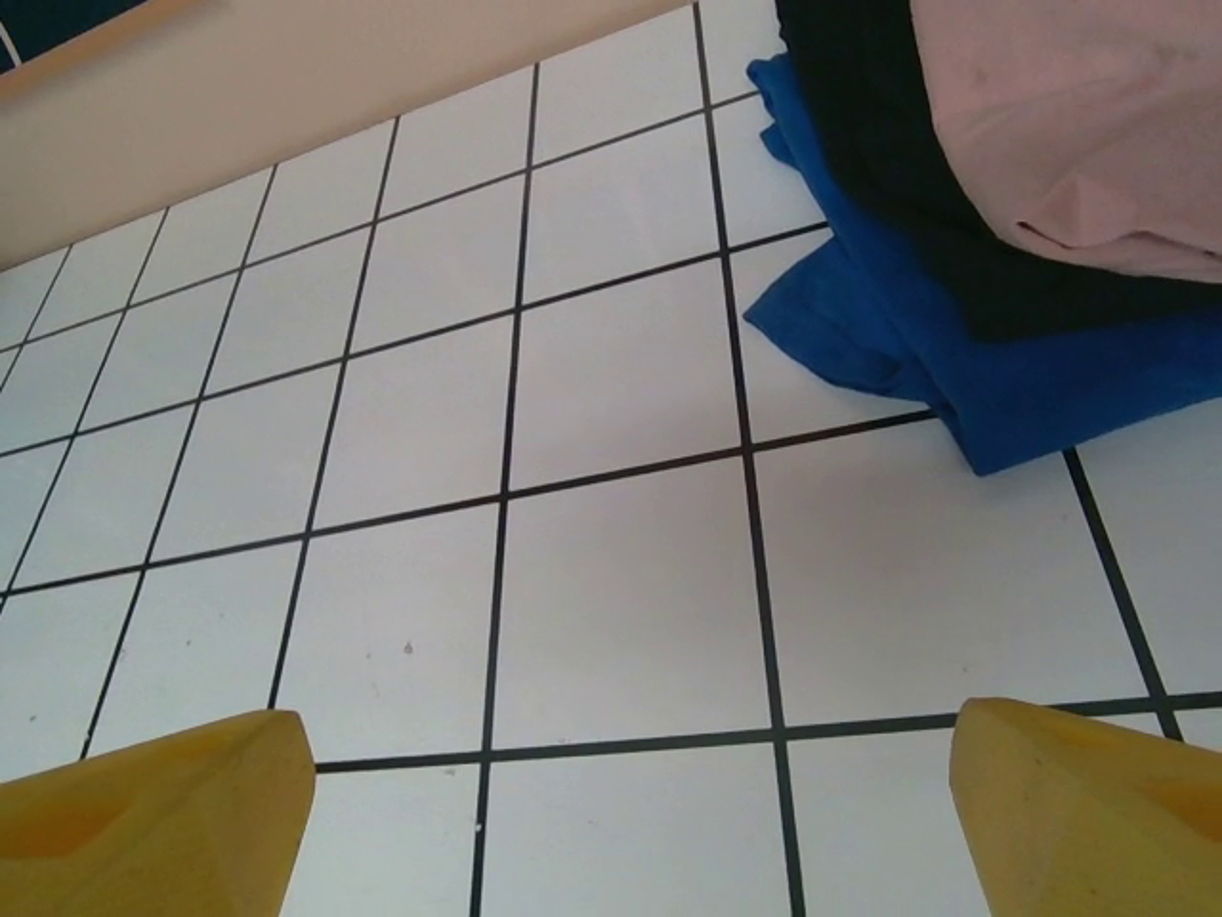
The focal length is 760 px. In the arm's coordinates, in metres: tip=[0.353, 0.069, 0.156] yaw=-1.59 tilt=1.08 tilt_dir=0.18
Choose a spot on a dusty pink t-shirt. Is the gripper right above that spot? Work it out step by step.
Dusty pink t-shirt: at (1089, 134)
Going straight down, the gripper lands at: (813, 860)
Error right in the image: about 0.114 m
Error up in the image: about 0.165 m
Image right, in the arm's axes = (cos(yaw), sin(yaw)) = (cos(-1.59), sin(-1.59)) = (-0.019, -1.000)
Image up, in the arm's axes = (-sin(yaw), cos(yaw)) = (1.000, -0.019)
Move = error right * image right + error up * image up = 0.114 * (-0.019, -1.000) + 0.165 * (1.000, -0.019) = (0.163, -0.117) m
Goal = tip + move = (0.353, 0.069) + (0.163, -0.117) = (0.516, -0.048) m
Distance to move = sqrt(0.163^2 + (-0.117)^2) = 0.201 m
Lined up (within 0.02 m)? 0.201 >= 0.02, so no
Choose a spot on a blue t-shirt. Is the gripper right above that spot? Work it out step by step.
Blue t-shirt: at (993, 392)
Going straight down, the gripper lands at: (813, 860)
Error right in the image: about 0.078 m
Error up in the image: about 0.121 m
Image right, in the arm's axes = (cos(yaw), sin(yaw)) = (cos(-1.59), sin(-1.59)) = (-0.019, -1.000)
Image up, in the arm's axes = (-sin(yaw), cos(yaw)) = (1.000, -0.019)
Move = error right * image right + error up * image up = 0.078 * (-0.019, -1.000) + 0.121 * (1.000, -0.019) = (0.120, -0.080) m
Goal = tip + move = (0.353, 0.069) + (0.120, -0.080) = (0.473, -0.011) m
Distance to move = sqrt(0.120^2 + (-0.080)^2) = 0.144 m
Lined up (within 0.02 m)? 0.144 >= 0.02, so no
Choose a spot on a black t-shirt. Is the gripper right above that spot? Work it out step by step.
Black t-shirt: at (879, 172)
Going straight down, the gripper lands at: (813, 860)
Error right in the image: about 0.065 m
Error up in the image: about 0.215 m
Image right, in the arm's axes = (cos(yaw), sin(yaw)) = (cos(-1.59), sin(-1.59)) = (-0.019, -1.000)
Image up, in the arm's axes = (-sin(yaw), cos(yaw)) = (1.000, -0.019)
Move = error right * image right + error up * image up = 0.065 * (-0.019, -1.000) + 0.215 * (1.000, -0.019) = (0.214, -0.069) m
Goal = tip + move = (0.353, 0.069) + (0.214, -0.069) = (0.567, 0.000) m
Distance to move = sqrt(0.214^2 + (-0.069)^2) = 0.225 m
Lined up (within 0.02 m)? 0.225 >= 0.02, so no
